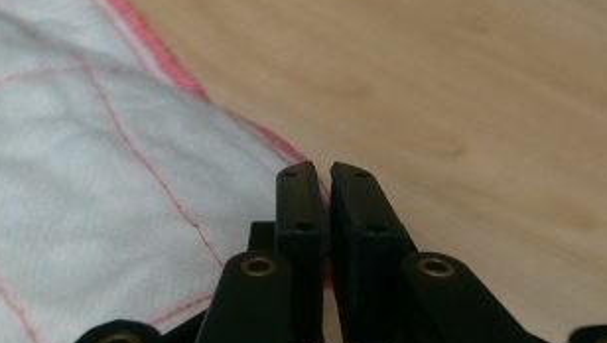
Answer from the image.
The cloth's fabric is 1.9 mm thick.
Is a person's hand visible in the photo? No, none is visible.
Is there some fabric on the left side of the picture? Yes, there is fabric on the left side.
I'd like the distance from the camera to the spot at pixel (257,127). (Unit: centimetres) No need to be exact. Approximately 16 cm
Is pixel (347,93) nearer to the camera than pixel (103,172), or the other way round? Pixel (103,172)
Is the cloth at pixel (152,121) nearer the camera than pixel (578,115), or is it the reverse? The cloth at pixel (152,121)
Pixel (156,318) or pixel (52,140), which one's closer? Pixel (156,318)
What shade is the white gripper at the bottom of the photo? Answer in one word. Black
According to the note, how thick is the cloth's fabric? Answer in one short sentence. The cloth's fabric is 1.9 mm thick.
